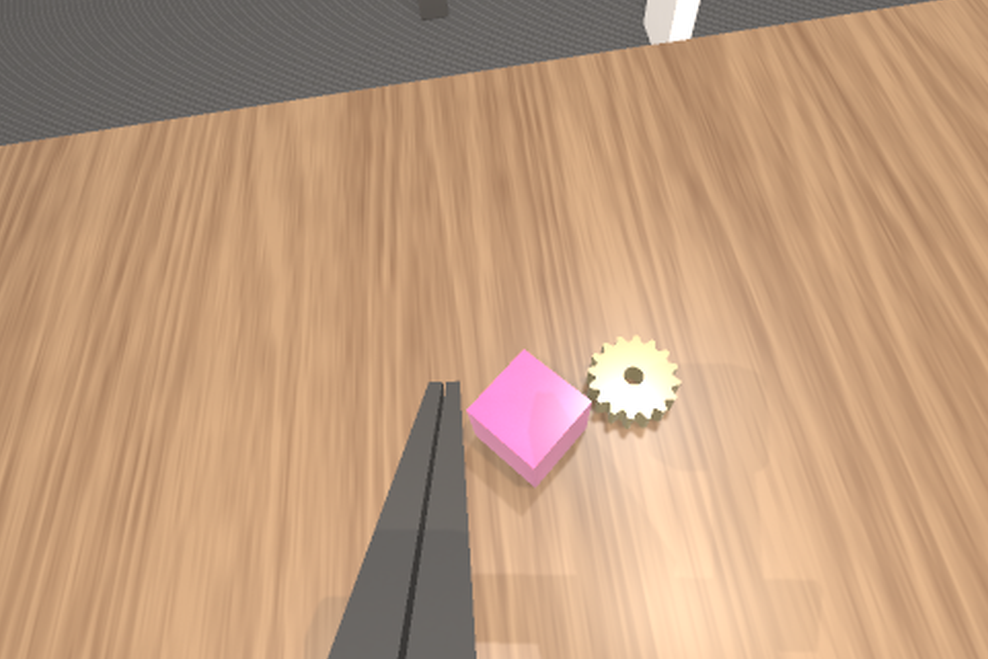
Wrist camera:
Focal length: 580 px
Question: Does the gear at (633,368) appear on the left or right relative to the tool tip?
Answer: Right for the gear at (633,368).

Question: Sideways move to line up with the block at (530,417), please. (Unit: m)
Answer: Roughly 0.029 meters to the right for the block at (530,417).

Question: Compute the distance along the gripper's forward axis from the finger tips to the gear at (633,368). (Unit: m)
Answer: Looks like 0.133 meters.

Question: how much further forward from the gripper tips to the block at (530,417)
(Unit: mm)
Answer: Roughly 96 millimeters.

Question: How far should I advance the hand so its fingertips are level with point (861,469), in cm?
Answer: 9.9 centimeters in the pointing direction.

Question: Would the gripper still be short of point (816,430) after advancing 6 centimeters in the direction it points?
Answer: Yes

